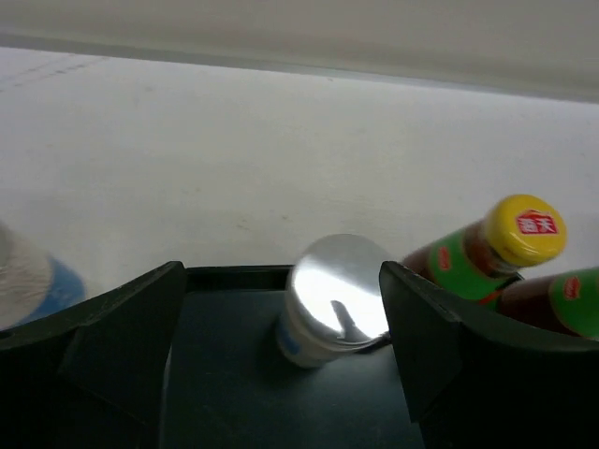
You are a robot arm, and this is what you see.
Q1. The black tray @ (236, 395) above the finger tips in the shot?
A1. No.

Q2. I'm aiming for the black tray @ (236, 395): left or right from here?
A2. Left.

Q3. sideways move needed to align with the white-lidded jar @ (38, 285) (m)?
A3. Left 0.148 metres.

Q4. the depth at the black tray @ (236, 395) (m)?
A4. Roughly 0.293 metres.

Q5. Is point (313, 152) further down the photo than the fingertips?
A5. No.

